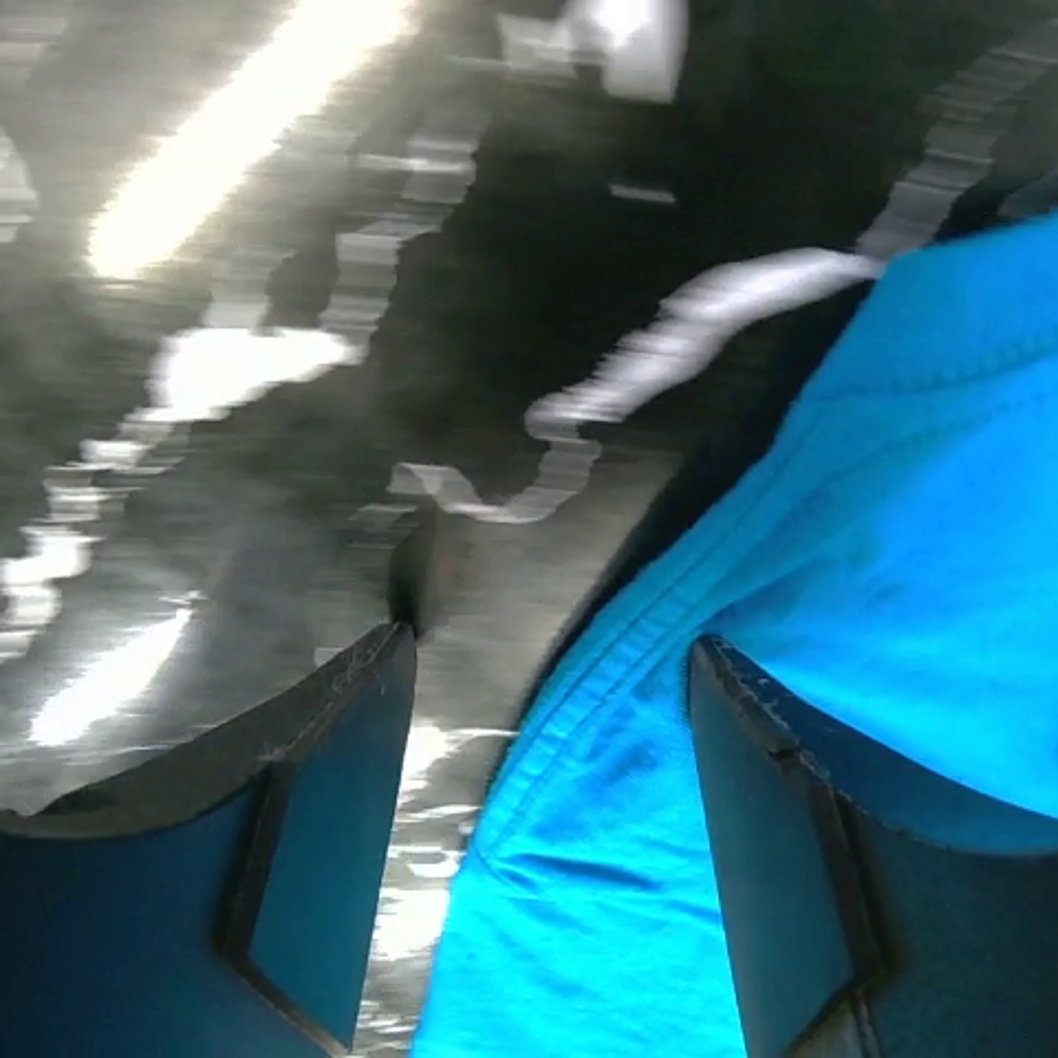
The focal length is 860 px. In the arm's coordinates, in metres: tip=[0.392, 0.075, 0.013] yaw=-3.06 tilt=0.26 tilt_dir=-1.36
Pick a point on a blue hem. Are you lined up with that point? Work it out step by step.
Blue hem: at (578, 728)
Going straight down, the gripper lands at: (548, 631)
Gap right in the image ≈ 0.006 m
Gap up in the image ≈ -0.019 m
Image right, in the arm's axes = (cos(yaw), sin(yaw)) = (cos(-3.06), sin(-3.06)) = (-0.997, -0.082)
Image up, in the arm's axes = (-sin(yaw), cos(yaw)) = (0.082, -0.997)
Move = gap right × image right + gap up × image up = 0.006 × (-0.997, -0.082) + (-0.019) × (0.082, -0.997) = (-0.008, 0.018) m
Target = tip + move = (0.392, 0.075) + (-0.008, 0.018) = (0.384, 0.093) m
Distance to move = √((-0.008)² + 0.018²) = 0.01970 m
Lined up (within 0.02 m)? 0.01970 < 0.02, so yes
